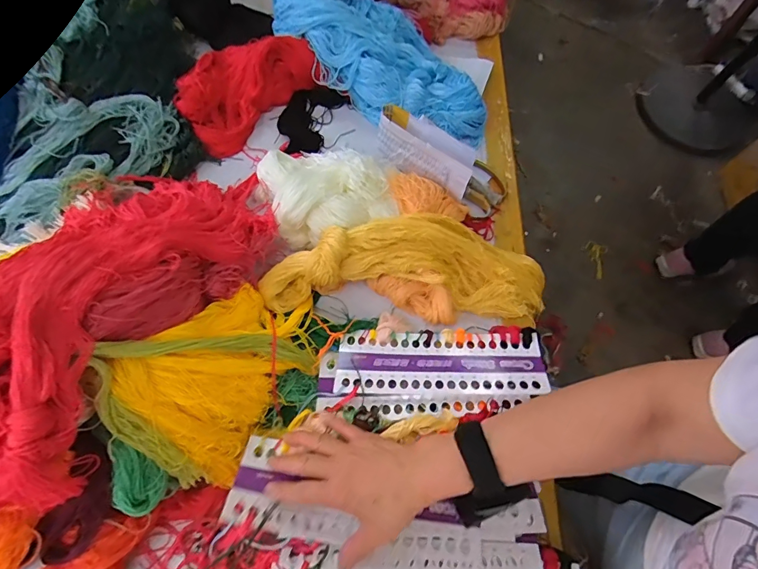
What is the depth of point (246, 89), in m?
0.602
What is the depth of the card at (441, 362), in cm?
49.5
